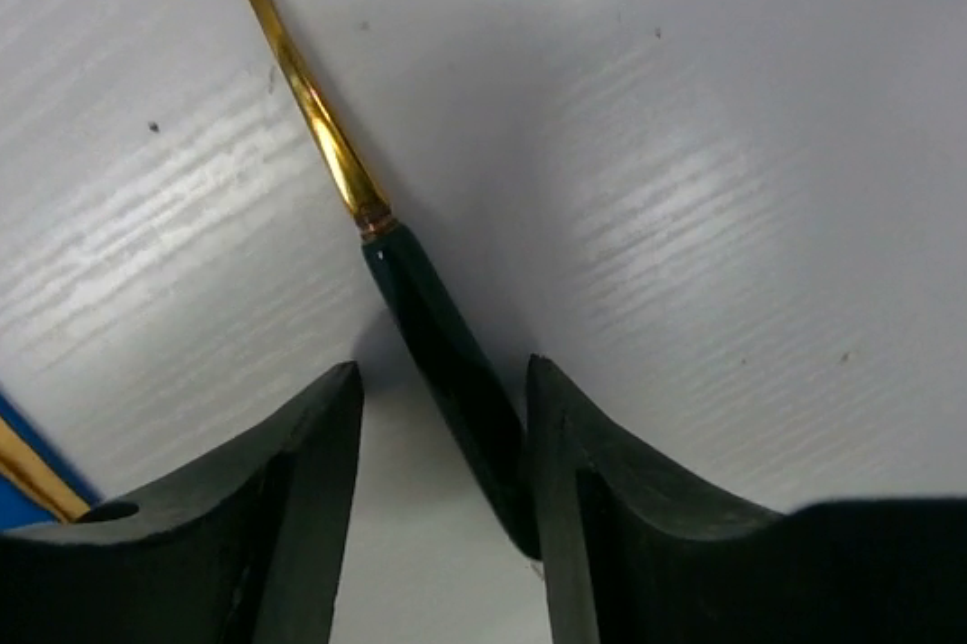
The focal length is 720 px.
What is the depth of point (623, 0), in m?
0.127
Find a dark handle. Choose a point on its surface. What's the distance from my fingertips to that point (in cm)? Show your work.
Where the fingertips would meet: pixel (443, 377), depth ≈ 14.9 cm
Dark handle: pixel (475, 406), depth ≈ 14.4 cm
Ahead = object depth − fingertip depth = 14.4 − 14.9 = -0.5 cm
Right of the fingertips ≈ 0.7 cm
Down from the fingertips ≈ 0.5 cm
Distance = √(ahead² + right² + down²) = √((-0.5)² + 0.7² + 0.5²) = 1.0 cm
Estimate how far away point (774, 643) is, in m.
0.037
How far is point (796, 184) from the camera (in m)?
0.139
